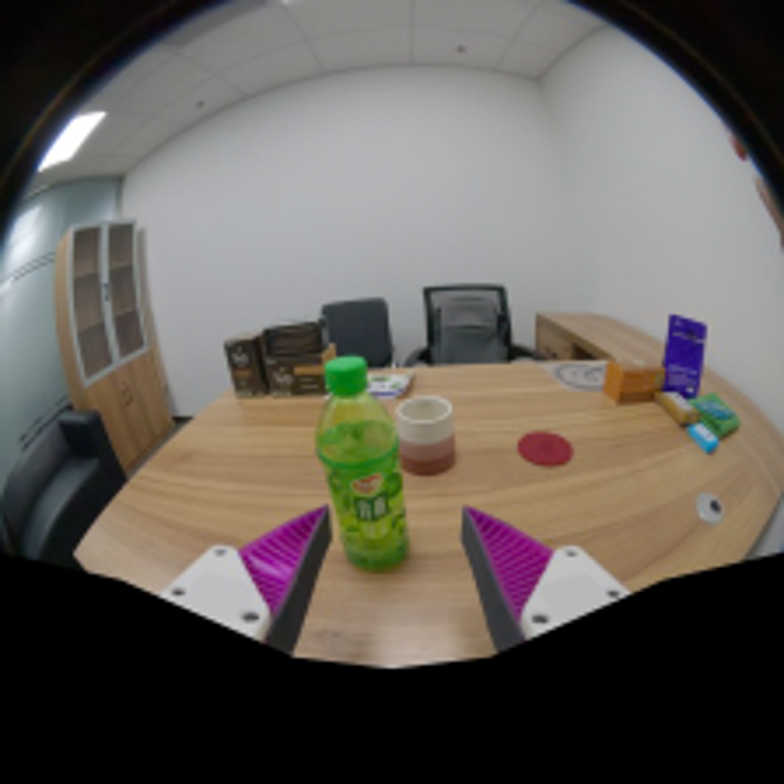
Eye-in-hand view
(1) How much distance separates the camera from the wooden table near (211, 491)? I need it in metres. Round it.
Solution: Estimated at 0.37 metres.
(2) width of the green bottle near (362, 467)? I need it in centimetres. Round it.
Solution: 5 centimetres or so.
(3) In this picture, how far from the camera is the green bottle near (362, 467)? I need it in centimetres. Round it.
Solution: Maybe 20 centimetres.
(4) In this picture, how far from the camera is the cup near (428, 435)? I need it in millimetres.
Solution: It's 352 millimetres away.
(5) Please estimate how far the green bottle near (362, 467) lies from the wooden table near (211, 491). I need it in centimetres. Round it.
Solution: About 31 centimetres apart.
